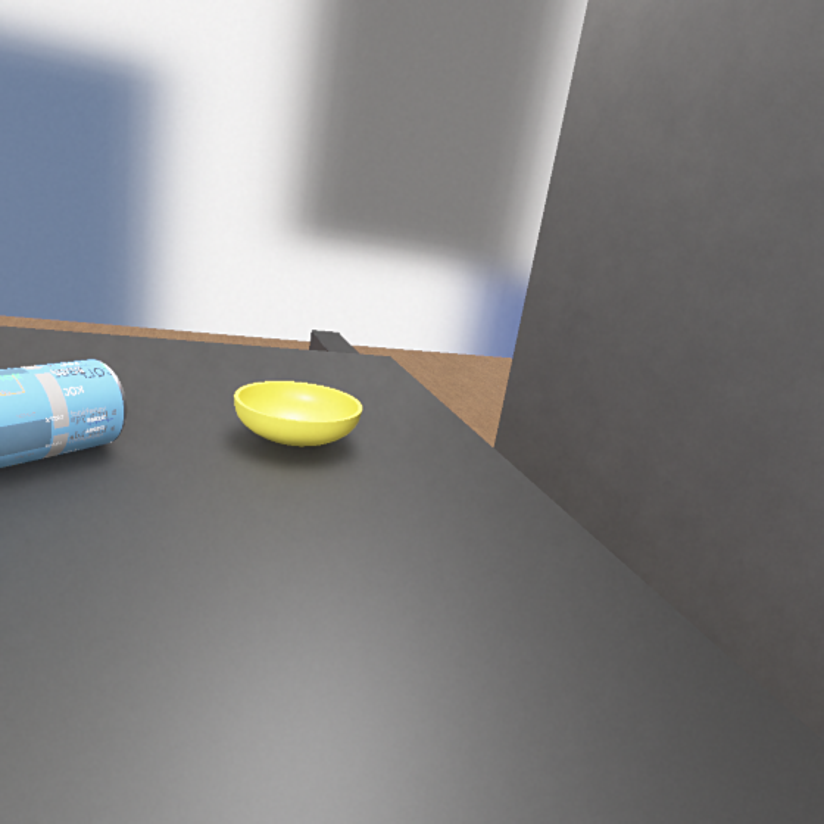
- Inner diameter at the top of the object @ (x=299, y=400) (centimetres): 8.6
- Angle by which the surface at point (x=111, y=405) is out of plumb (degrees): 15
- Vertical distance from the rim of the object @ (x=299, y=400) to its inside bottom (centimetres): 2.6
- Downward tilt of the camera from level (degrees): 17
